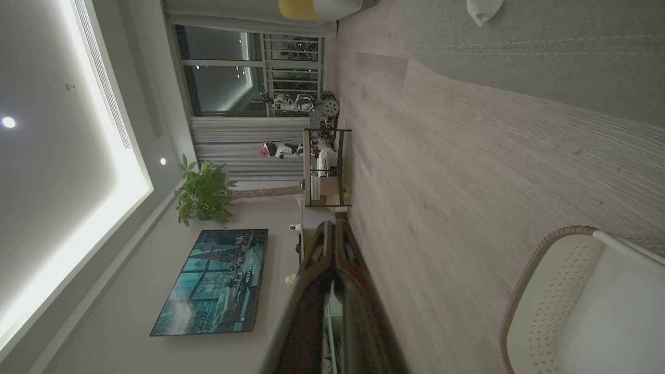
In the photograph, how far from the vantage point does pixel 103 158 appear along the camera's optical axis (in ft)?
9.298

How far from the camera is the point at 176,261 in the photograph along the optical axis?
2.536 metres

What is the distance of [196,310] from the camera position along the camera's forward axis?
201.0 cm

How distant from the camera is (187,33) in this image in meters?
3.352

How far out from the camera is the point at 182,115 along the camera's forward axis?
3.597m

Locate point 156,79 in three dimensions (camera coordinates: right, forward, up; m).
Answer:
(-2.310, 3.363, 1.426)

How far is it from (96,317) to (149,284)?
1.402 feet

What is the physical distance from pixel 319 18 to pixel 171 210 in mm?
2782

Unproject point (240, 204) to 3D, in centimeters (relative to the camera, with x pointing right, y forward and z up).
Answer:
(-113.3, 323.3, -21.3)

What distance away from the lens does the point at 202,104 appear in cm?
384.2

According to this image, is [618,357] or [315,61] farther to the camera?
[315,61]

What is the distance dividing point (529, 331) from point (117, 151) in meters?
3.918

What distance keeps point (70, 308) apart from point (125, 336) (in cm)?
64.9

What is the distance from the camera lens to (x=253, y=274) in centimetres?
228.3

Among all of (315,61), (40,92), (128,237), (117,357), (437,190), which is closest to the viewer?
(437,190)

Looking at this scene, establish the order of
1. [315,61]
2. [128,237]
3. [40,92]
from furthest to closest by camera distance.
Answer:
[315,61], [128,237], [40,92]

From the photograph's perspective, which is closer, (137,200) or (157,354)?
(157,354)

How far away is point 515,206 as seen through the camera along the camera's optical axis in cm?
59.4

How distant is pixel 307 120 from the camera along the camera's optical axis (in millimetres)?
3687

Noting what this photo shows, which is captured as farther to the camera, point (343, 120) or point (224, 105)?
point (224, 105)

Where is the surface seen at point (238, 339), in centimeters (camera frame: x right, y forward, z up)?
(-67.7, 188.0, -110.1)

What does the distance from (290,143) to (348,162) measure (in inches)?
52.90

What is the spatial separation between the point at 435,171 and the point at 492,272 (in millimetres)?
397
